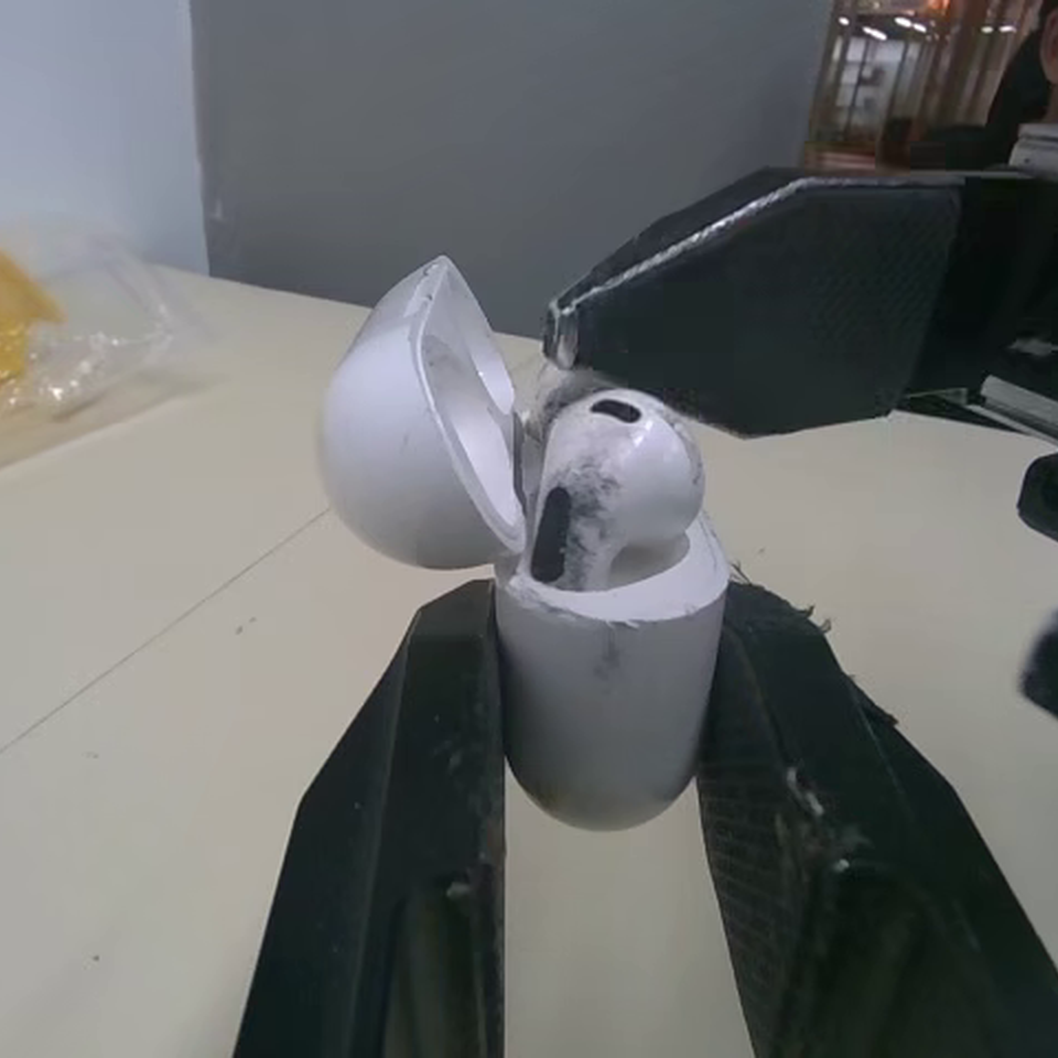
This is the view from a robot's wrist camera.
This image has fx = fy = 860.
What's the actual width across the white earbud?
Best guess: 1.3 cm.

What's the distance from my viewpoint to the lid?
Roughly 6.6 cm from the viewpoint.

